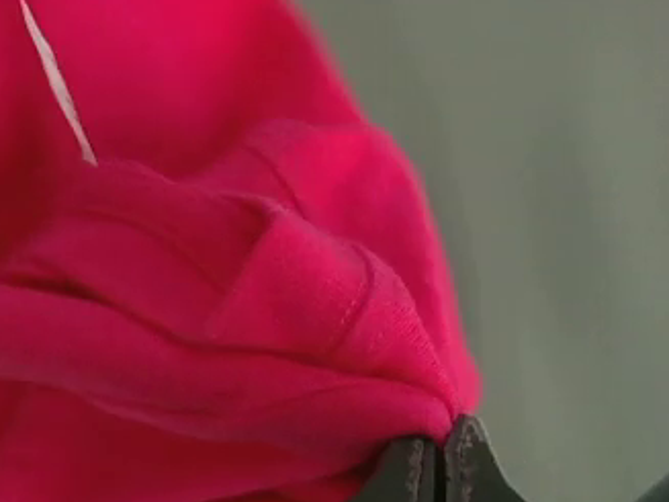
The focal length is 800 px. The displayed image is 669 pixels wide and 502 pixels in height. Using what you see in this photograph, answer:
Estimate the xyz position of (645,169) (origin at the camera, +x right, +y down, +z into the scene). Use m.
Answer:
(0.253, -0.067, 0.633)

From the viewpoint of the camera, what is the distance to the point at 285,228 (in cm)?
15.2

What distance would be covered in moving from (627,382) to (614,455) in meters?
0.059

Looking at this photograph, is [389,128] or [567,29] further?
[567,29]

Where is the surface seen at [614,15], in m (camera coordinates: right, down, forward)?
(0.216, -0.181, 0.613)

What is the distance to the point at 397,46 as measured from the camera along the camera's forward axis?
1.493ft

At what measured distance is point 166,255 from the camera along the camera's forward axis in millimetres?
158

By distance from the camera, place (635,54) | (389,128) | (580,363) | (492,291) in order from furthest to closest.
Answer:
1. (635,54)
2. (580,363)
3. (492,291)
4. (389,128)

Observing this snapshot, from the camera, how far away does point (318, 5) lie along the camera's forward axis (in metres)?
0.419

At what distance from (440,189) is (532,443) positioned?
182 mm

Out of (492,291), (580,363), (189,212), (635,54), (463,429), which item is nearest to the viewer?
(463,429)

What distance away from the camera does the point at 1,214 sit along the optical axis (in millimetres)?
272

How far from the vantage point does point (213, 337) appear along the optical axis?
0.482 ft

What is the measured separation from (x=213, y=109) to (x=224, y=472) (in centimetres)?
18.1

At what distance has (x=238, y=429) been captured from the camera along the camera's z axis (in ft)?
0.477

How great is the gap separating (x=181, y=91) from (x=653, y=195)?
461 millimetres

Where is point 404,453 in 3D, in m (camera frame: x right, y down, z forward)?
(0.011, 0.031, 0.119)

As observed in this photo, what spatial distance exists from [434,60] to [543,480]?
0.917 feet

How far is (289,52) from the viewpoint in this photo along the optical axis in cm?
32.4

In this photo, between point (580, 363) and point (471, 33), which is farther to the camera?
point (580, 363)

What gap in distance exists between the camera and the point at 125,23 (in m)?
0.302

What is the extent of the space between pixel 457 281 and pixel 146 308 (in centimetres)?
33.7

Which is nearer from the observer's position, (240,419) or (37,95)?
(240,419)
